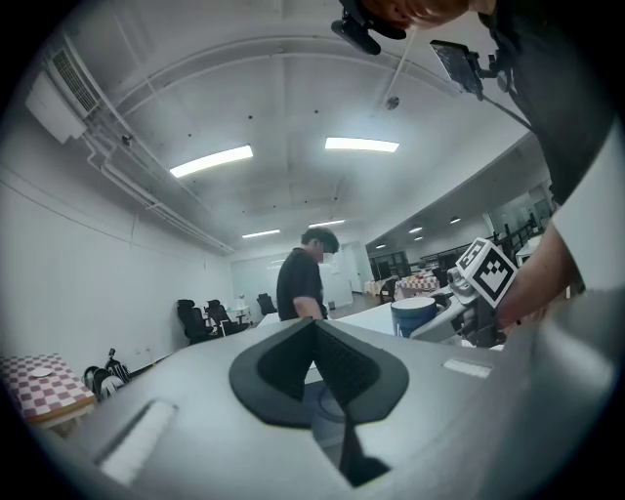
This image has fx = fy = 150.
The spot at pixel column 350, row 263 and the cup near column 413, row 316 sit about 6.0 m from each other.
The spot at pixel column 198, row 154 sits 2.2 m from the camera.
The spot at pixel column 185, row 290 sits 2.8 m from the camera.
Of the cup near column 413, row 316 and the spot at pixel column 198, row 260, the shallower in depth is the cup near column 413, row 316.
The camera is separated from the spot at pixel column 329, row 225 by 6.3 m.
